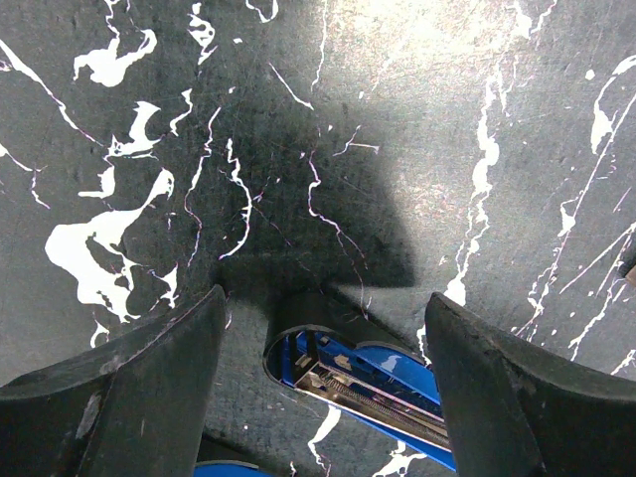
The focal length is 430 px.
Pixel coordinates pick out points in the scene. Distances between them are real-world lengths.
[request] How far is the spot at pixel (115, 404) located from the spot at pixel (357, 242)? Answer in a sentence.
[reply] In the real scene, the spot at pixel (115, 404) and the spot at pixel (357, 242) are separated by 0.091 meters, point to point.
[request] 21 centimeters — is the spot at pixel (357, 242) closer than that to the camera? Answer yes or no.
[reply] yes
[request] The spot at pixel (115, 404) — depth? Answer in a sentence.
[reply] Along the camera's viewing axis, the spot at pixel (115, 404) is 0.075 meters out.
